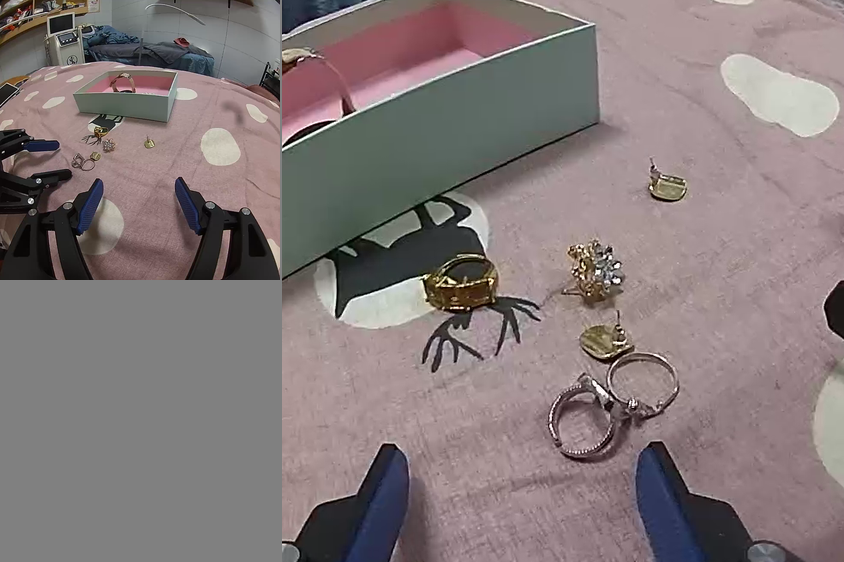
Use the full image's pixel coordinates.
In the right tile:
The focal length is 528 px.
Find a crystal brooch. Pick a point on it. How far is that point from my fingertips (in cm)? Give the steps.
Where the fingertips would meet: pixel (518, 455), depth ≈ 13.1 cm
Crystal brooch: pixel (596, 270), depth ≈ 15.7 cm
Forward = object depth - fingertip depth = 15.7 - 13.1 = 2.6 cm
Right of the fingertips ≈ 2.3 cm
Down from the fingertips ≈ -4.9 cm
Total distance = √(forward² + right² + down²) = √(2.6² + 2.3² + (-4.9)²) = 6.0 cm
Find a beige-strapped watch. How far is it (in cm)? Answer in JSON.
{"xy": [282, 95], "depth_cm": 26.8}
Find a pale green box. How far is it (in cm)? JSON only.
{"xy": [385, 176], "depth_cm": 18.7}
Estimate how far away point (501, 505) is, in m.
0.118
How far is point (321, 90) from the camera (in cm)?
28.0
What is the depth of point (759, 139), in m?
0.202
